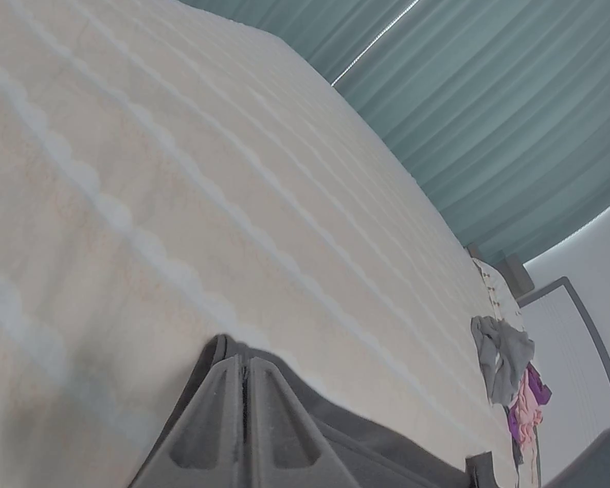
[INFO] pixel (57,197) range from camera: 10.2 centimeters
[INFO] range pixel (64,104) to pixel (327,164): 35.5 centimeters
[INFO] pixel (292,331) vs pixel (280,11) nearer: pixel (292,331)
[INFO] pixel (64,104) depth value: 12.2 centimeters
